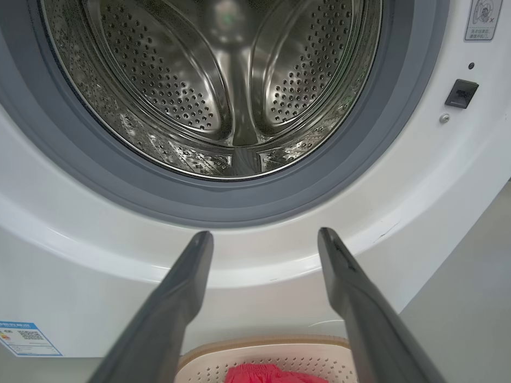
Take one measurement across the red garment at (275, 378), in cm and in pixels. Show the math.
Physical size ≈ 12.2 cm
Opposite edges: (225, 378), (320, 378)
Apparent size = 320 − 225 = 95 px
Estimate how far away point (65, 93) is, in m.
0.213
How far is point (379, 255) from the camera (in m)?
0.304
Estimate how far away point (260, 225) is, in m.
0.281
